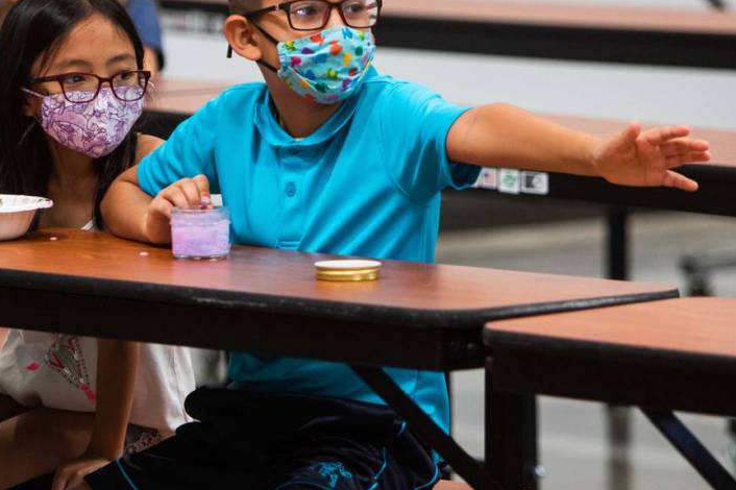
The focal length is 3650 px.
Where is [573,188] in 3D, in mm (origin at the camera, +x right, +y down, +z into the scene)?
(403, -111, 7151)

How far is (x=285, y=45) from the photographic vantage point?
5423mm

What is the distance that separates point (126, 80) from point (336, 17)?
2.14 feet

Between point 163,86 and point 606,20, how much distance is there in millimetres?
1886

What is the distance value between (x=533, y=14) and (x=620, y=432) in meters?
1.29

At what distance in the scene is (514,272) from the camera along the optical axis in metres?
5.24

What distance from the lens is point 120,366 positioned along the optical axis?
18.8 ft

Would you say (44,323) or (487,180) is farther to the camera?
(487,180)

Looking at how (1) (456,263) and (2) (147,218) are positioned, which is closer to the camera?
(2) (147,218)

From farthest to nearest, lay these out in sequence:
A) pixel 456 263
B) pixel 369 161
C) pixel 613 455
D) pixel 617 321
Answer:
1. pixel 456 263
2. pixel 613 455
3. pixel 369 161
4. pixel 617 321

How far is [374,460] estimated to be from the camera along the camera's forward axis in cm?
519

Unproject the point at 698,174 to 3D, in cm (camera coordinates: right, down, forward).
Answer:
(60, -13, 661)

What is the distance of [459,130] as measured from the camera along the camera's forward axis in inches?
203

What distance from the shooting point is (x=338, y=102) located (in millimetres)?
5546

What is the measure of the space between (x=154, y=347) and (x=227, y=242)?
39.2 inches

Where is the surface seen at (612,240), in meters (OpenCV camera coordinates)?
(0.75, -0.01, 11.26)

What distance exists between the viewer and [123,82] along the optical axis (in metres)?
5.97

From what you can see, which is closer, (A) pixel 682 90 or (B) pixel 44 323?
(B) pixel 44 323

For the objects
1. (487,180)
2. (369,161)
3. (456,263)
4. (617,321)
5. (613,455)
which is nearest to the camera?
(617,321)

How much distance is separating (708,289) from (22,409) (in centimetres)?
516

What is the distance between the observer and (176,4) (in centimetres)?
1139

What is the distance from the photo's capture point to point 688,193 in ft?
22.2

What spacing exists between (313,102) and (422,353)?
1115 millimetres
